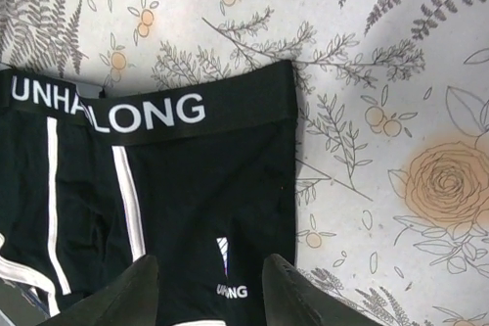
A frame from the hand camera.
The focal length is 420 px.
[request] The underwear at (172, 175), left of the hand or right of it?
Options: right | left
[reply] left
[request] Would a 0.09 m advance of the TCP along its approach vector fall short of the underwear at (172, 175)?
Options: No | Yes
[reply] Yes
